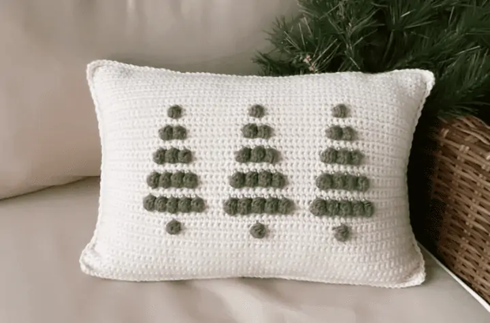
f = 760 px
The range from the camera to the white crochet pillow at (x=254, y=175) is 105 centimeters.
